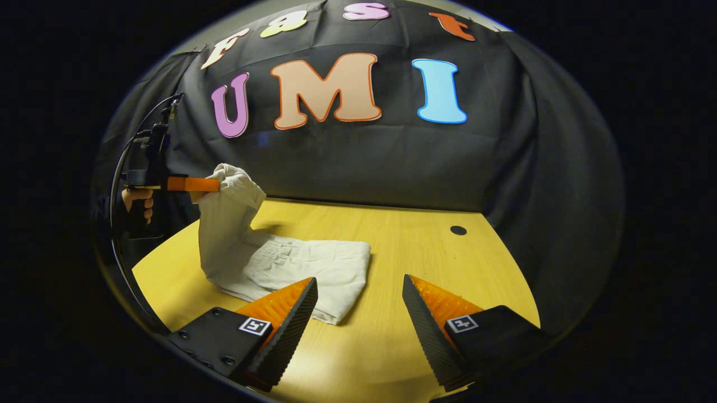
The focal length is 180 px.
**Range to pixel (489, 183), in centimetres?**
52.7 centimetres from the camera.

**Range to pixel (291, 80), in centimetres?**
46.0 centimetres from the camera.

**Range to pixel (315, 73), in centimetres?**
44.6 centimetres from the camera.

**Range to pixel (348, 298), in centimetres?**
28.1 centimetres from the camera.

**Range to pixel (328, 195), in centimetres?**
69.2 centimetres from the camera.

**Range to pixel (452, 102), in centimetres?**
43.1 centimetres from the camera.

